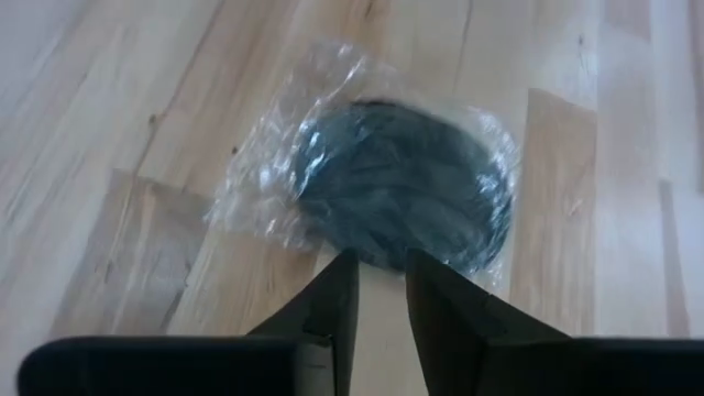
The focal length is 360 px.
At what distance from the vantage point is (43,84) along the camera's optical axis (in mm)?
135

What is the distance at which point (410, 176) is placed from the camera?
154 millimetres

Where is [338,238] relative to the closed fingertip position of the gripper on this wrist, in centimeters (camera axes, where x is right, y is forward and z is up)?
(-1.7, 3.5, 0.4)

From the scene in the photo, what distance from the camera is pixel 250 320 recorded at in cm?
13.0

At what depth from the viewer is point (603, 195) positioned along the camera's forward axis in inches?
7.46

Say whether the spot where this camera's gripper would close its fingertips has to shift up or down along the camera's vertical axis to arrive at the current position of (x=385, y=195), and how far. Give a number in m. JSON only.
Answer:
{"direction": "up", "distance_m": 0.022}

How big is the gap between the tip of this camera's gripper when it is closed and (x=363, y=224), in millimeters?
37

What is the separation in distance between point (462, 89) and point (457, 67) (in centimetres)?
1.3

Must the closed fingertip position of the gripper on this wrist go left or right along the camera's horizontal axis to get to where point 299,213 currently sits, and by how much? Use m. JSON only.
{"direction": "left", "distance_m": 0.032}

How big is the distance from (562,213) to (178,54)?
7.70 inches

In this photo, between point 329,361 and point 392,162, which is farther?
point 392,162

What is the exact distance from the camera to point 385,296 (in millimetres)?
145

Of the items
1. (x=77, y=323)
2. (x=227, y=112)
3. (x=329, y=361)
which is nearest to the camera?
(x=329, y=361)

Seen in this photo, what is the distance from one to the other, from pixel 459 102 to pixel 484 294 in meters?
0.131

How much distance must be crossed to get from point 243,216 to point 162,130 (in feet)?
0.156

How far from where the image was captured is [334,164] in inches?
5.88

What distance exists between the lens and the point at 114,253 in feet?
0.410

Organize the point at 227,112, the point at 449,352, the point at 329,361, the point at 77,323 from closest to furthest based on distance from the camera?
the point at 329,361 → the point at 449,352 → the point at 77,323 → the point at 227,112

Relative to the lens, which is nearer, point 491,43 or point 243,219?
point 243,219

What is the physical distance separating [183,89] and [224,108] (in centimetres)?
1.8

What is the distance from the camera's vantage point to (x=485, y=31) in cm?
20.1

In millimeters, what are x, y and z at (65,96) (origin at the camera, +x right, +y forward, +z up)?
(-111, 135, 40)

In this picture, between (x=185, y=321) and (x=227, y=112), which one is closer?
(x=185, y=321)

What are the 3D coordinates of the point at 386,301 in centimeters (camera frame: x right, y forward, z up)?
(1.3, 14.5, -4.1)

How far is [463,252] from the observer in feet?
0.501

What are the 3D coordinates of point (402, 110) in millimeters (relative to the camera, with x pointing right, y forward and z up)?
(23, 168, 43)

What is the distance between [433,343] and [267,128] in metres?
0.111
